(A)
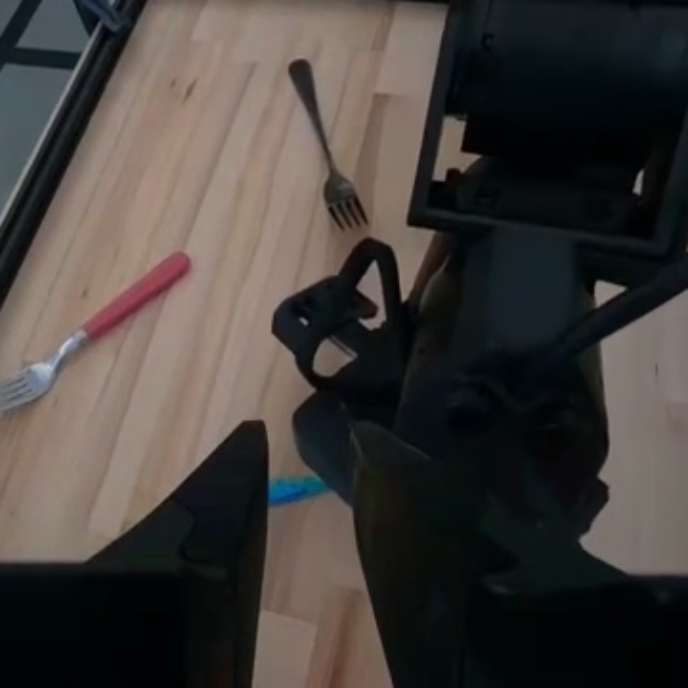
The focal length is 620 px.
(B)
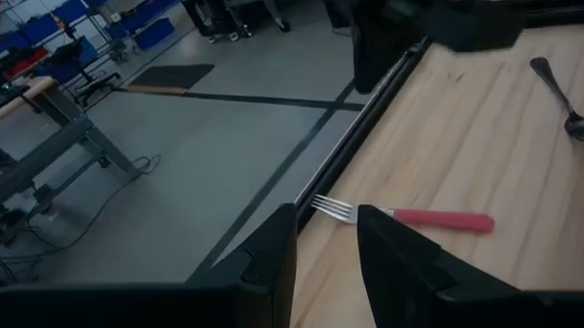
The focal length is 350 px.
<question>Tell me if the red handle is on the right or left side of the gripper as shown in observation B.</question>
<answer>right</answer>
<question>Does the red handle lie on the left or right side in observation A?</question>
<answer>left</answer>
